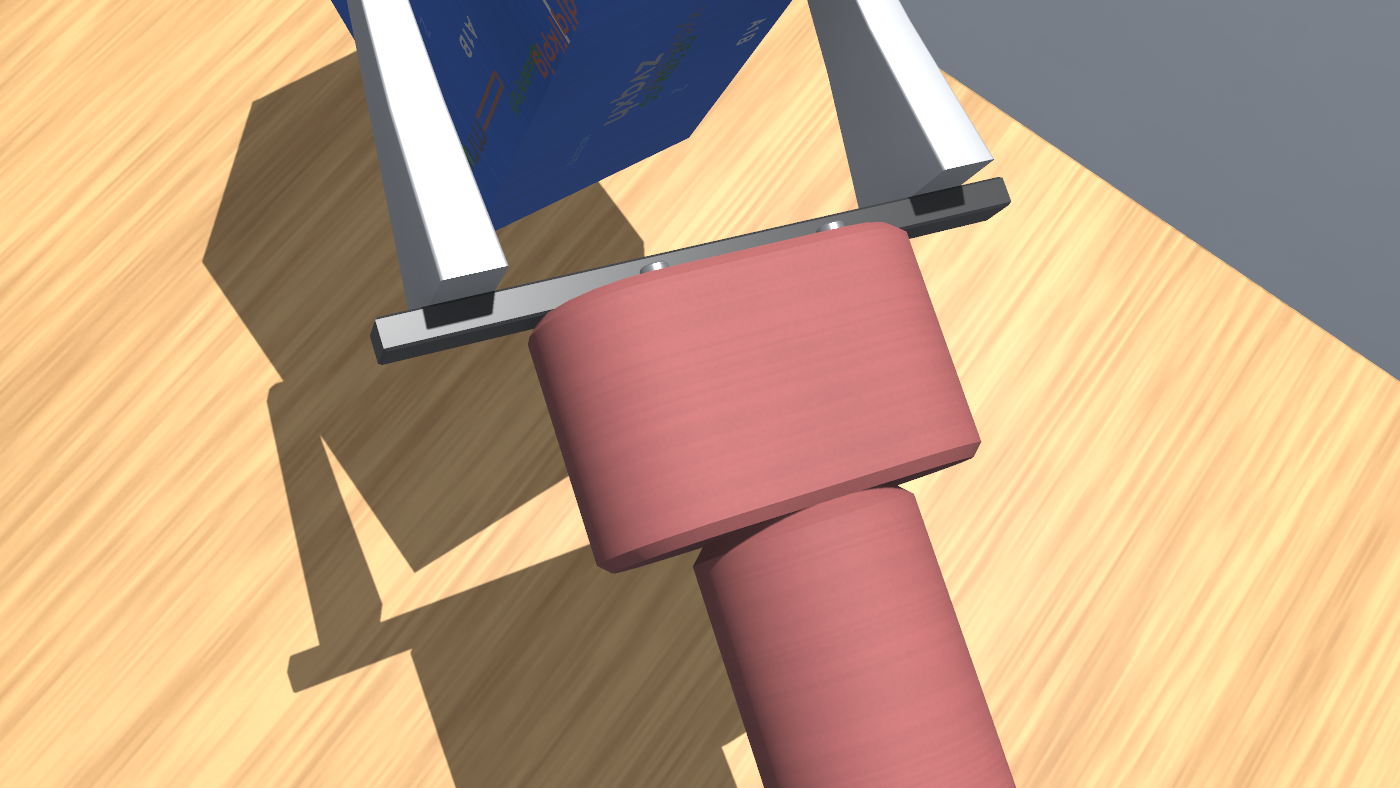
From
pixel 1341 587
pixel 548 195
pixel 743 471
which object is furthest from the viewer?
pixel 1341 587

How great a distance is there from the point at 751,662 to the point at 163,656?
0.177m

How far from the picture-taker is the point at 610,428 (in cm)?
22.4

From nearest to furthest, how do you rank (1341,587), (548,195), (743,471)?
1. (743,471)
2. (548,195)
3. (1341,587)

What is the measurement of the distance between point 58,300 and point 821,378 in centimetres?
23.1

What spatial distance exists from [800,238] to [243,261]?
194 mm

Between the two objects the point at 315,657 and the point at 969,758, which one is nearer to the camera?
the point at 969,758

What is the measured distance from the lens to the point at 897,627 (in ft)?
0.731

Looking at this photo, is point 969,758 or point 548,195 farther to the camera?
point 548,195

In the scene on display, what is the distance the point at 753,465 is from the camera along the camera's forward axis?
22.3 cm

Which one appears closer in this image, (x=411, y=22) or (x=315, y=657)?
(x=411, y=22)

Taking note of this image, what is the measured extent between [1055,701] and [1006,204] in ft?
0.488

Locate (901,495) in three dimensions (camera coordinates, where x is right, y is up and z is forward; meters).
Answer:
(0.034, -0.017, 0.233)

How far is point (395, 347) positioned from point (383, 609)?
13.9 centimetres

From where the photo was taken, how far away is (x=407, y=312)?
22.6 centimetres

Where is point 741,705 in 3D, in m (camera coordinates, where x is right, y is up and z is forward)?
(0.007, -0.053, 0.235)

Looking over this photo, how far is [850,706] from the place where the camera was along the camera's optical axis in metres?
0.220

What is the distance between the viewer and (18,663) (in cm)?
33.2

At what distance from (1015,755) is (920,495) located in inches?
2.78

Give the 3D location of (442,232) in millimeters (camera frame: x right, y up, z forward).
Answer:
(-41, 26, 220)

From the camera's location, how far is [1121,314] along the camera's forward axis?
395 mm

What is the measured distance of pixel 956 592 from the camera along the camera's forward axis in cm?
36.3

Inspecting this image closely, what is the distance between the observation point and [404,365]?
14.43 inches
